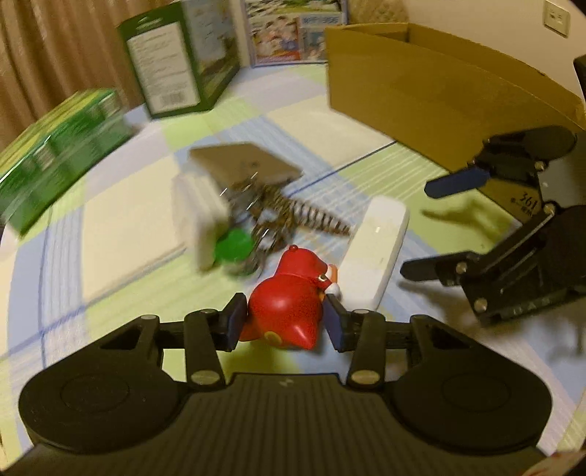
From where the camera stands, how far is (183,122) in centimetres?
40.0

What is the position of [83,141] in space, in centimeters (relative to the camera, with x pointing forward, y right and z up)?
(31.6, -30.9, 14.1)

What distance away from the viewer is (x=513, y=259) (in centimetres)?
10.2

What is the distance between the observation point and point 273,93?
1.419 ft

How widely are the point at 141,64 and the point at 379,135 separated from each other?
1.263 feet

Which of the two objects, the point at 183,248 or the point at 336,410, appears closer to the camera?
the point at 336,410

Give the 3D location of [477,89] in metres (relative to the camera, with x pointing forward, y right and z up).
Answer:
(0.178, 0.174, 0.131)

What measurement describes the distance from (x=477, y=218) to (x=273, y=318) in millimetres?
224

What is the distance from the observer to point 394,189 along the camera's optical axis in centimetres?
25.9

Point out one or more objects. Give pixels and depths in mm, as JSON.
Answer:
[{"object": "open cardboard box", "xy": [440, 95], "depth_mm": 219}]

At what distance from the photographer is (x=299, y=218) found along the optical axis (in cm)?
24.4

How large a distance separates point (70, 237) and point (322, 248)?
0.973ft

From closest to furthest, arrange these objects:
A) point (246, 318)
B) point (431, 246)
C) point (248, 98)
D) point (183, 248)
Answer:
point (246, 318) → point (431, 246) → point (183, 248) → point (248, 98)

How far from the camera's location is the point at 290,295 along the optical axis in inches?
5.26

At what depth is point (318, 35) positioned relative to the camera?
0.480m

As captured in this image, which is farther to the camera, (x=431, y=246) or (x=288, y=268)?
(x=431, y=246)

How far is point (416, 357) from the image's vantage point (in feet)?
0.238

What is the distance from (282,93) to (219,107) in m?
0.112
